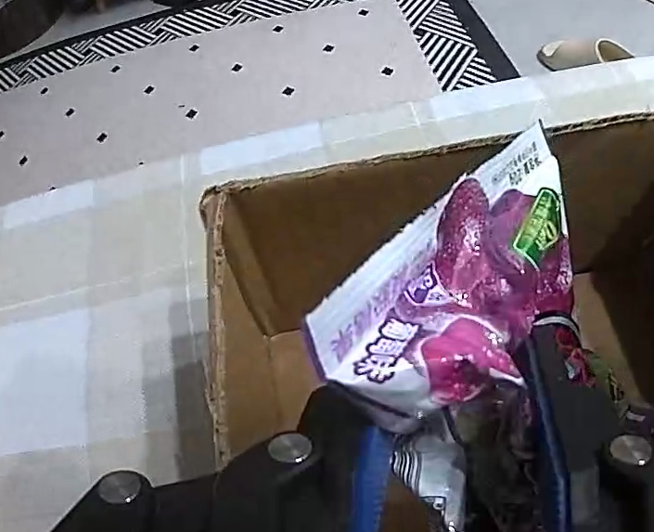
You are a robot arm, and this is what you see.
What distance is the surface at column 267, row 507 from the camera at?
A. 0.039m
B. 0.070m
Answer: B
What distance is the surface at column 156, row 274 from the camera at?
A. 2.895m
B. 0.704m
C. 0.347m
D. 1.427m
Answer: C
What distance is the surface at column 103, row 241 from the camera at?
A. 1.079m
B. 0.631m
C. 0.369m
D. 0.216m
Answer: C
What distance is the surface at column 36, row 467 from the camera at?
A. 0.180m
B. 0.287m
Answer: B
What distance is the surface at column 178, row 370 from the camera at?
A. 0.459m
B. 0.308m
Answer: B
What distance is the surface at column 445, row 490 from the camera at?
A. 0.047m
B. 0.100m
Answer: B
